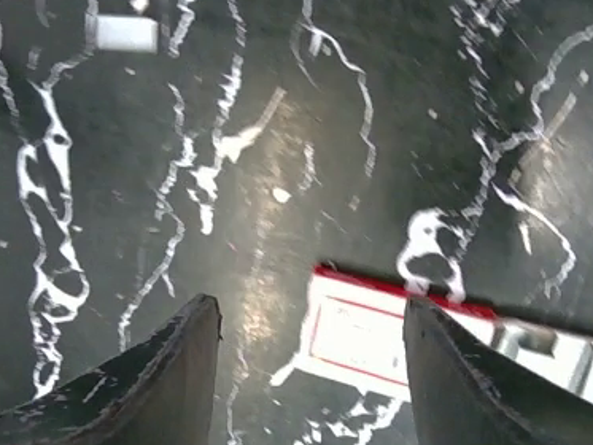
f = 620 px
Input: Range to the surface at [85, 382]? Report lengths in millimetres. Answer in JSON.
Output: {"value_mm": 94}
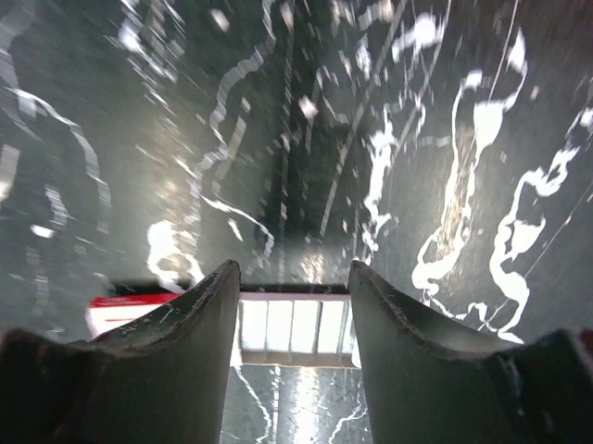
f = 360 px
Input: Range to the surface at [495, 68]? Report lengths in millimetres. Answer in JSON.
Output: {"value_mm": 154}
